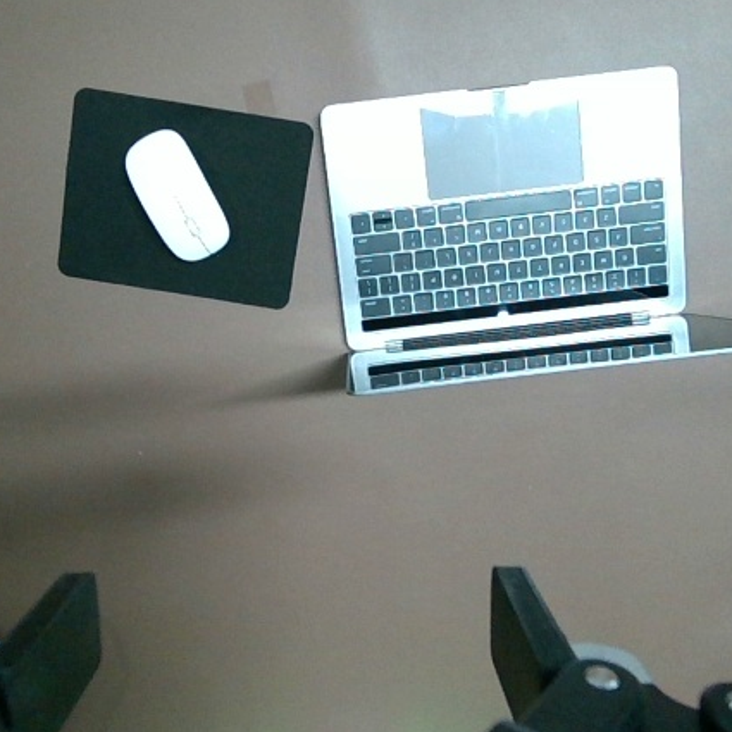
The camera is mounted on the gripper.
<question>Report the point-to-point distance between the laptop located at (x=507, y=214) and the mouse located at (x=174, y=197).
A. 0.282 metres
B. 0.587 metres</question>
<answer>A.</answer>
<question>What's the end-to-end length of the mouse?
A. 0.111 metres
B. 0.203 metres
C. 0.034 metres
D. 0.061 metres</question>
<answer>A.</answer>
<question>how wide would u say the mouse is
A. 0.028 metres
B. 0.241 metres
C. 0.118 metres
D. 0.058 metres</question>
<answer>D.</answer>
